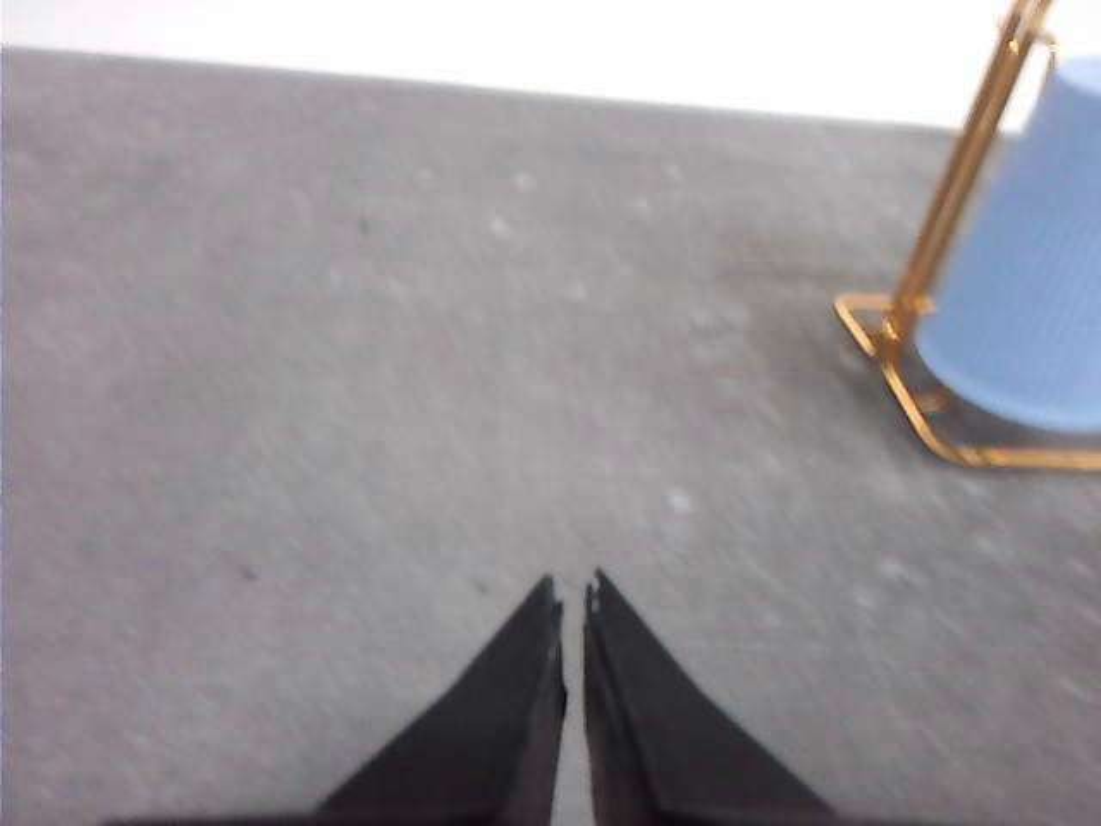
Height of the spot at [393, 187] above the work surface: 0.0 cm
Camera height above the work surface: 20.2 cm
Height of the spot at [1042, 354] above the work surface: 6.5 cm
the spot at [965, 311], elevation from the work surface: 6.5 cm
